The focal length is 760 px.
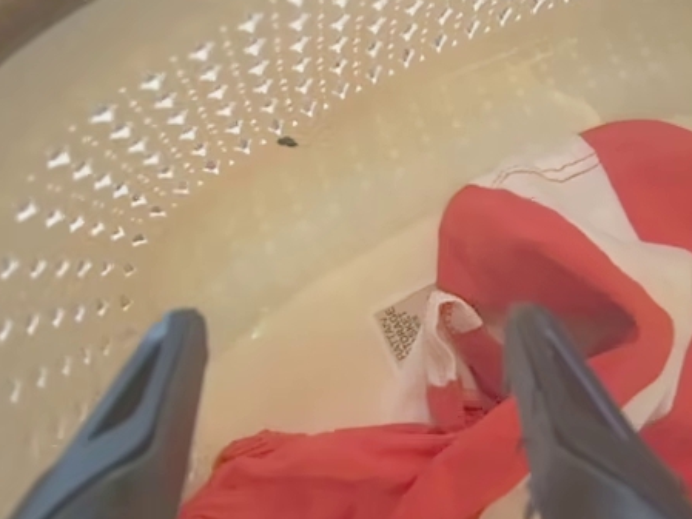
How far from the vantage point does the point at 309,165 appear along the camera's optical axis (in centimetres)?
25.9

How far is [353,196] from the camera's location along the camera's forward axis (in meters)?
0.26

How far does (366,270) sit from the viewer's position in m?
0.27

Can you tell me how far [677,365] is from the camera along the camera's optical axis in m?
0.21

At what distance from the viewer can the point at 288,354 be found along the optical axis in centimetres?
26.5

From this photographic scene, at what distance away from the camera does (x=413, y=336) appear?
10.62 inches

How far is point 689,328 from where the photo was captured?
21.5 centimetres

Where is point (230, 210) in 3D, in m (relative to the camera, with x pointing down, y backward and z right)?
(-0.017, -0.254, -0.039)

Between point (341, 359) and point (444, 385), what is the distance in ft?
0.12

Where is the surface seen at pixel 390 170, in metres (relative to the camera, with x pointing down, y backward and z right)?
(-0.032, -0.264, 0.015)

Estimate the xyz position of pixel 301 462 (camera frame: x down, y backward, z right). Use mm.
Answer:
(60, -226, -13)

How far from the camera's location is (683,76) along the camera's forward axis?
0.27 m

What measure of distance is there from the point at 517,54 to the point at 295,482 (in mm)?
157

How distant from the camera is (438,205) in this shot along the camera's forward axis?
0.877ft
